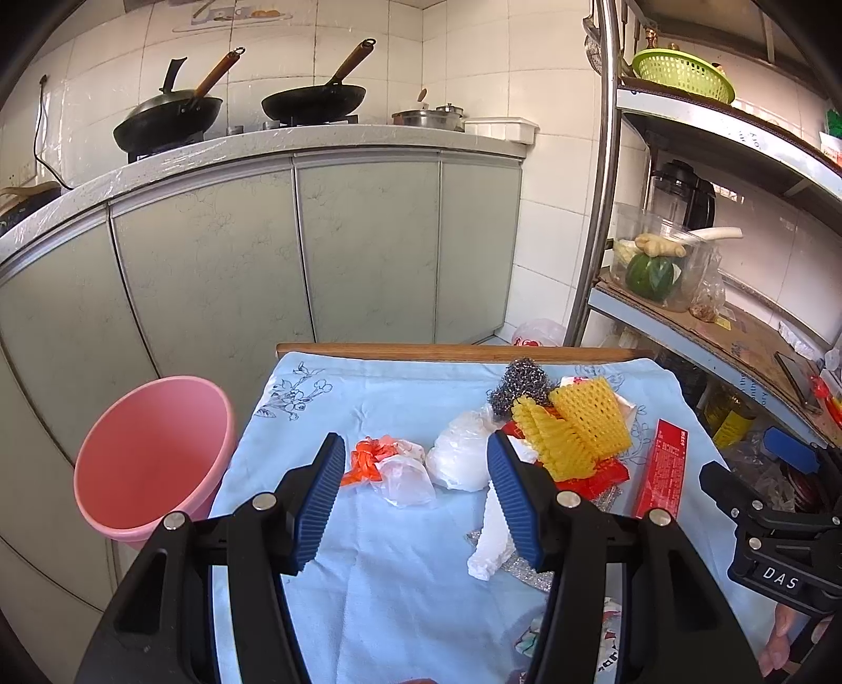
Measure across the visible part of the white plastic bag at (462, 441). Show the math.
Real span ≈ 6.1 cm
Edges: (452, 488), (470, 410)
Apparent span = sqrt((470 - 452)^2 + (488 - 410)^2) = 80 px
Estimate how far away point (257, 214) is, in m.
0.55
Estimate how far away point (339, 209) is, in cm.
66.1
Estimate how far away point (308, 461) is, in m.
0.26
